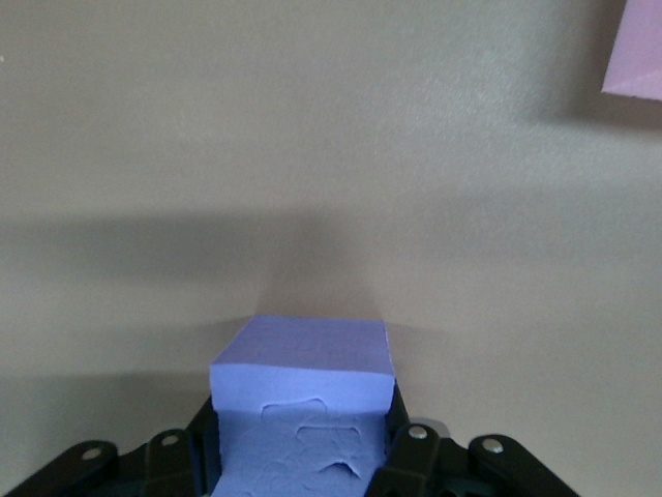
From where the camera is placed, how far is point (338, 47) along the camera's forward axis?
0.16 metres

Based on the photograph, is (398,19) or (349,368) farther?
(398,19)

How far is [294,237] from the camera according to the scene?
0.17 metres

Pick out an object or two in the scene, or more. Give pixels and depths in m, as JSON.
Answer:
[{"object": "purple block", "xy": [302, 389], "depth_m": 0.128}]

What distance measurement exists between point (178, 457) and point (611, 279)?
0.584 feet

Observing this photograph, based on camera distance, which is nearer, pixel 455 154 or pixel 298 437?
pixel 298 437

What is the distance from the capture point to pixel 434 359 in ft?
0.59

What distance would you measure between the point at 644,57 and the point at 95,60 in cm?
20.7

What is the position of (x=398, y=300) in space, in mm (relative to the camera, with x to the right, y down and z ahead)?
(29, 22, 177)

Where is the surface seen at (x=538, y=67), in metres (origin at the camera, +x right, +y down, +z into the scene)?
(0.081, -0.072, 0.156)

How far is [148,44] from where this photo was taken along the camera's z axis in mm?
163

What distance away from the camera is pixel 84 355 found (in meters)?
0.19

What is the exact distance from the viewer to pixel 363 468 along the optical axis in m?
0.13

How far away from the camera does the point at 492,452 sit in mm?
102

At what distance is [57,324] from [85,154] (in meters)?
0.08

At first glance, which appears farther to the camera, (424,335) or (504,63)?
(424,335)

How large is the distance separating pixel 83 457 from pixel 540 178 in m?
0.18

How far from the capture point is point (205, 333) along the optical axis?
185 millimetres
